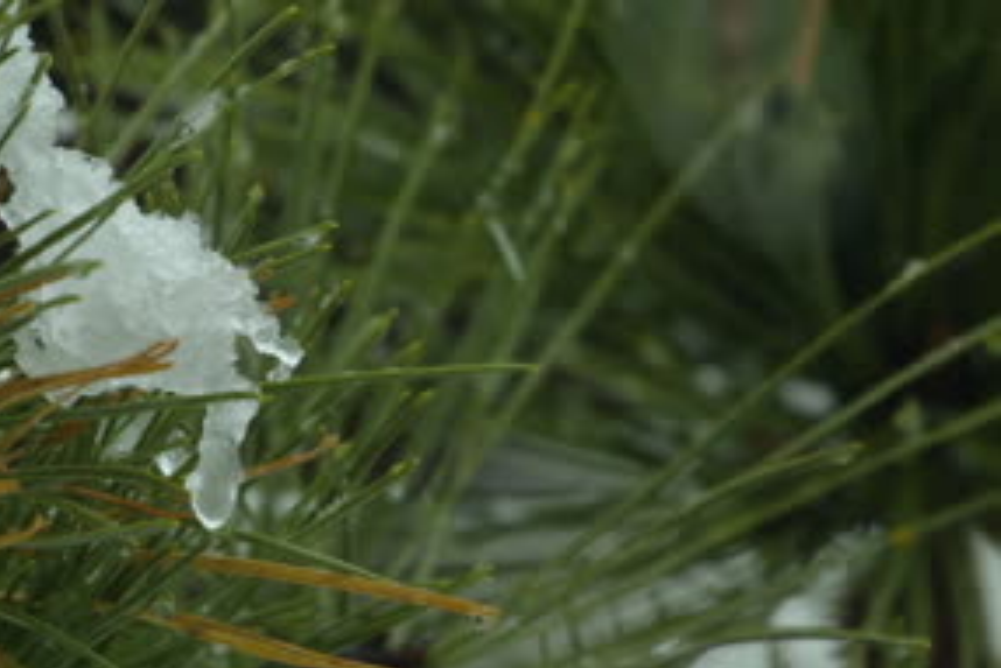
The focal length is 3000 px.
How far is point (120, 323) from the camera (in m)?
0.399
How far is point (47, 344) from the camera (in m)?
0.399
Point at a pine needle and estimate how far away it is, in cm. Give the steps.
Location: (344, 585)
Edges: (194, 561), (498, 610)
Span in the image = sqrt((498 - 194)^2 + (610 - 561)^2) = 308 px
Actual span ≈ 4.3 cm
Distance = focal length * actual span / span in the image = 3000 * 4.3 / 308 = 41.9 cm
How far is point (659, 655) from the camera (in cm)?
50.9
